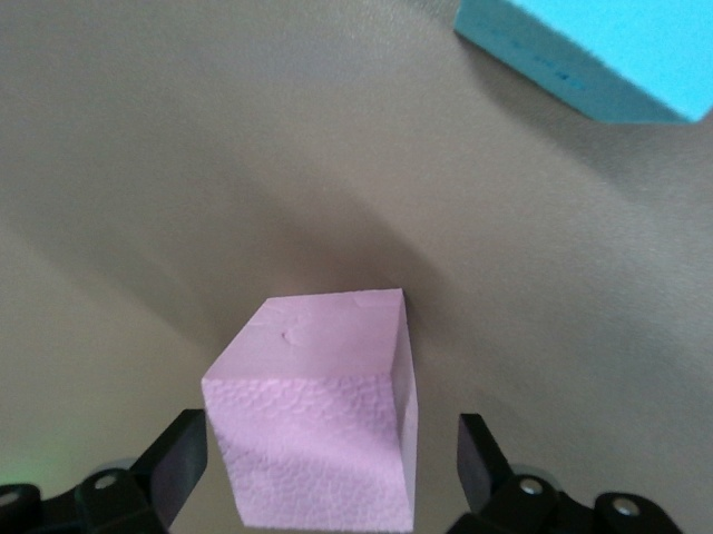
Question: side-to-side offset of the light blue block at (625, 60) from fingertips
[m]
Answer: right: 0.066 metres

Question: whats the distance to the pink block at (310, 392) from the gripper fingers
[m]
Answer: 0.051 metres

Question: vertical offset of the light blue block at (625, 60) from the tool axis in the tool frame in m?
Answer: up: 0.113 metres

Question: Quick one: depth of the light blue block at (625, 60) in m?
Answer: 0.090 metres

